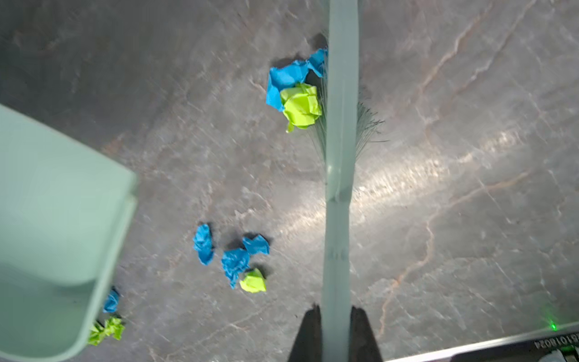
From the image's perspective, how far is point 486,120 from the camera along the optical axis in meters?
0.184

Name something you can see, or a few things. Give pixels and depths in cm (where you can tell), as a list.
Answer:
- table (552, 127): 17.3 cm
- brush (341, 79)

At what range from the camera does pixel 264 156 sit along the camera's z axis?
247 millimetres

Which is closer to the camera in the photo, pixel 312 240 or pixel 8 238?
pixel 8 238

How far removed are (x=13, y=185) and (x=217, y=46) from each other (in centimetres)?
13.3

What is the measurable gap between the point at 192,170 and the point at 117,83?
0.278 ft

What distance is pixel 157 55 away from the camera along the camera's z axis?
0.774 feet

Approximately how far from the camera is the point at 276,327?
336mm

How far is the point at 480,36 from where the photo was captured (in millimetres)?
164

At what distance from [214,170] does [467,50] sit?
20.8cm

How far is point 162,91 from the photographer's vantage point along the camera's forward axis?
248 mm

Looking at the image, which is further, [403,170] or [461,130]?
[403,170]

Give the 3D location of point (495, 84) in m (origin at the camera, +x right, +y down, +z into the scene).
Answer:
(0.131, -0.057, 0.172)

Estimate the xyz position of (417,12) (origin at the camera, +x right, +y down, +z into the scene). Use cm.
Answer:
(7.8, -9.6, 16.9)

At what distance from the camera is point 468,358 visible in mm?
276

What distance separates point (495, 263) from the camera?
22.8cm

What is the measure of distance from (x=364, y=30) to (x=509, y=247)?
188mm

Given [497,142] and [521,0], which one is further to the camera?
[497,142]
